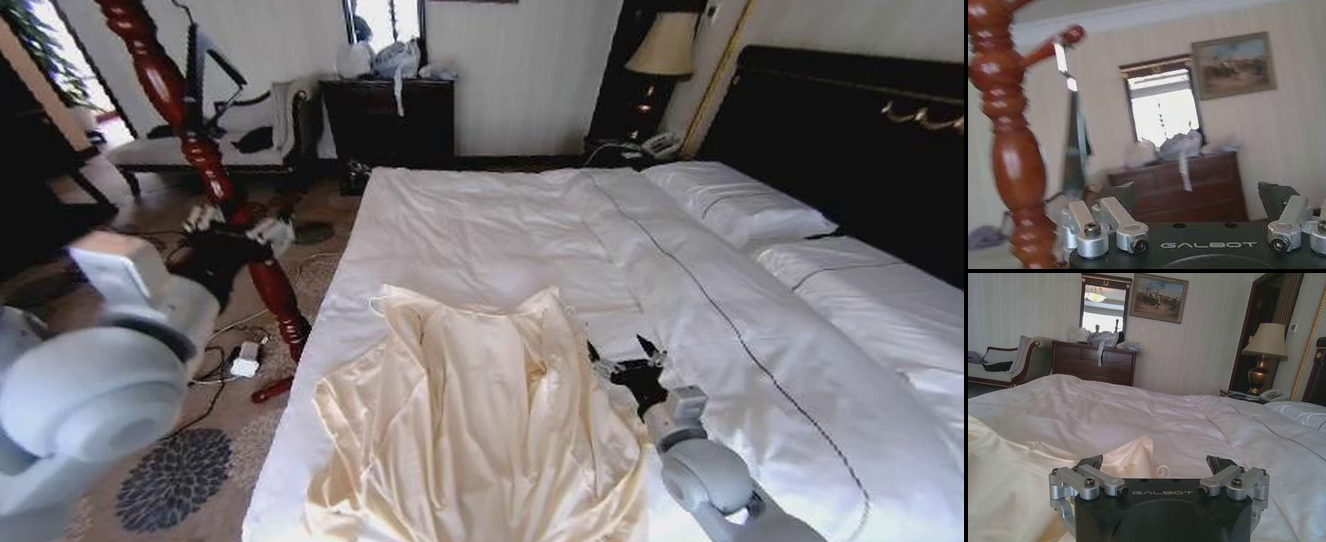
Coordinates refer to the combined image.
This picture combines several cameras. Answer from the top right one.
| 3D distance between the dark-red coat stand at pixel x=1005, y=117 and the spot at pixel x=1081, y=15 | 3.37 meters |
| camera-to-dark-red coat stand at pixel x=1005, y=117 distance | 0.57 meters |
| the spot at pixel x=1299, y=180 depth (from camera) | 3.55 meters |
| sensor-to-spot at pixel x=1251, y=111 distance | 3.57 meters |
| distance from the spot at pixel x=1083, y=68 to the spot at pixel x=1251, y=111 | 1.82 meters |
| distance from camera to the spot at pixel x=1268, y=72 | 3.53 meters |
